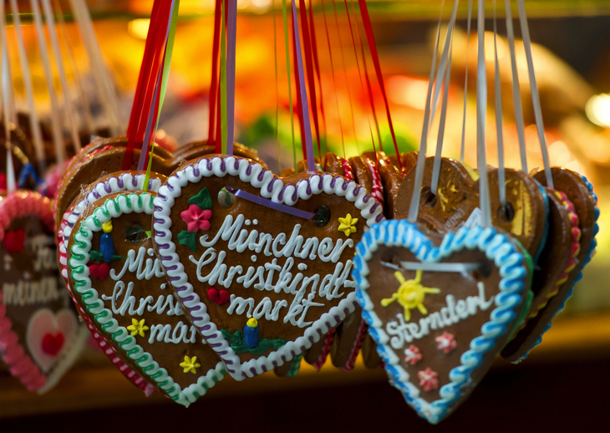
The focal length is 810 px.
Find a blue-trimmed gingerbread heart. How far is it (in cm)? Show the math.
Position in the image: (439, 307)
Endpoints: (436, 422), (439, 235)
Size in the image = √((439 − 436)² + (422 − 235)²) = 187 px
Physical size ≈ 10.9 cm
Distance = focal length × physical size / size in the image = 810 × 10.9 / 187 = 47.2 cm
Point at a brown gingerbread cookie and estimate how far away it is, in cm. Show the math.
Position in the image: (137, 297)
Endpoints: (88, 206), (192, 402)
Size in the image = √((192 − 88)² + (402 − 206)²) = 222 px
Physical size ≈ 14.6 cm
Distance = focal length × physical size / size in the image = 810 × 14.6 / 222 = 53.3 cm
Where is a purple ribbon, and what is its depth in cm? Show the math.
Position in the image: (270, 203)
Endpoints: (225, 188), (312, 217)
Size in the image = √((312 − 225)² + (217 − 188)²) = 92 px
Physical size ≈ 5.9 cm
Distance = focal length × physical size / size in the image = 810 × 5.9 / 92 = 51.9 cm
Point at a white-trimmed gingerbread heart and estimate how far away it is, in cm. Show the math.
Position in the image: (260, 256)
Endpoints: (171, 175), (335, 324)
Size in the image = √((335 − 171)² + (324 − 175)²) = 222 px
Physical size ≈ 14.4 cm
Distance = focal length × physical size / size in the image = 810 × 14.4 / 222 = 52.5 cm
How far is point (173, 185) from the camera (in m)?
0.504
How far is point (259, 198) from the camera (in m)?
0.515
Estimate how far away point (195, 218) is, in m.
0.512
